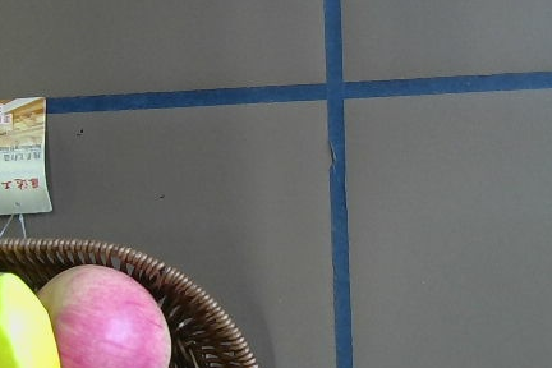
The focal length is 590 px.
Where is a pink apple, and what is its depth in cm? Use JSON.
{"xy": [111, 331], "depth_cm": 29.0}
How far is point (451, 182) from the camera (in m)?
0.356
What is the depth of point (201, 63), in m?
0.361
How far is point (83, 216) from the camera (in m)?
0.371
